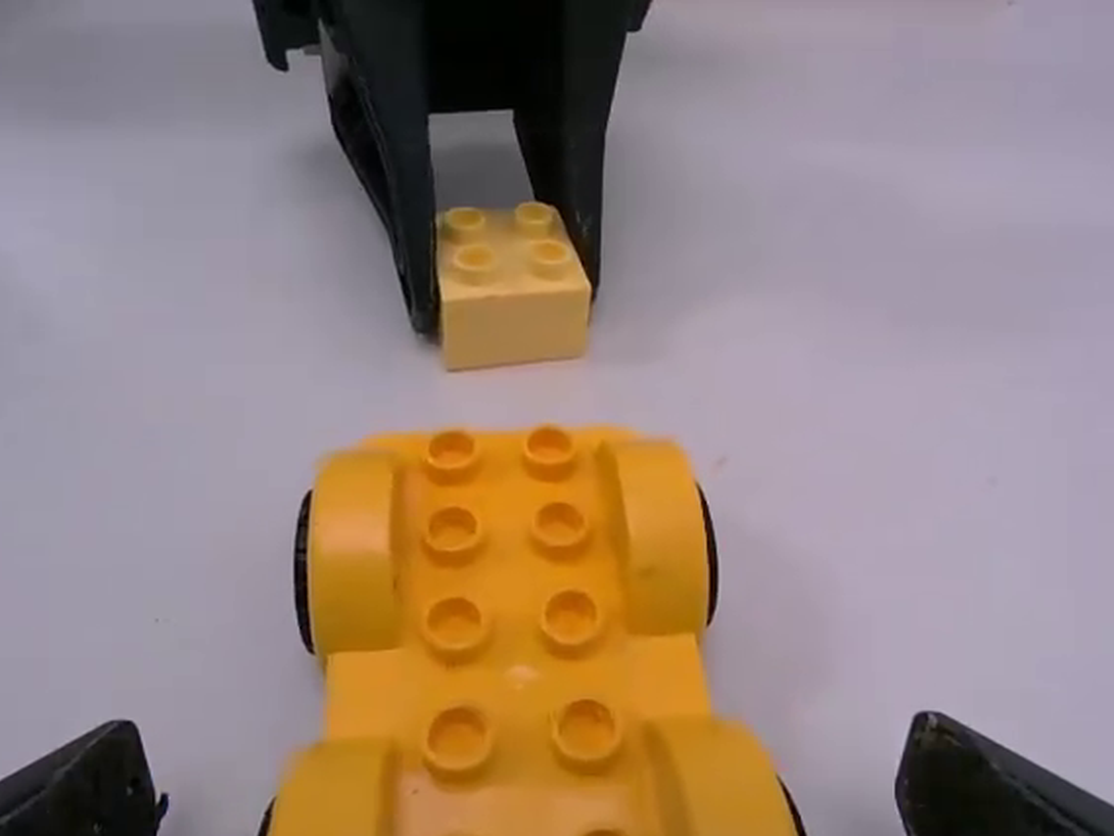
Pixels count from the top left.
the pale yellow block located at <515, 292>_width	1.2 in
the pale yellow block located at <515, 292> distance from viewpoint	6.4 in
